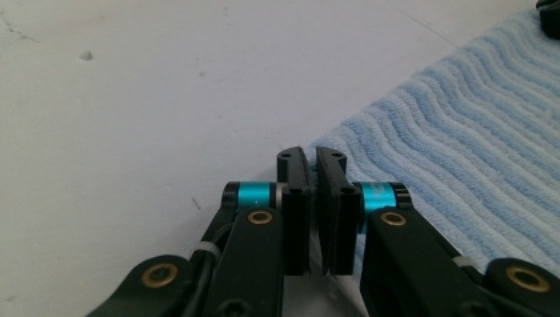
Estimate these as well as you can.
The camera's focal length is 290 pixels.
From point (506, 127), how far is the towel at (463, 132)? [metres]
Answer: 0.026 m
i need the depth for point (506, 127)
[metres]
Answer: 0.139 m
what is distance of the towel at (463, 132) to the camera
[metres]
Answer: 0.132 m
For point (316, 69) and point (28, 191), whose distance to the camera is larger?
Answer: point (316, 69)
Which has the lower depth value, point (128, 93) or point (410, 200)?
Answer: point (410, 200)
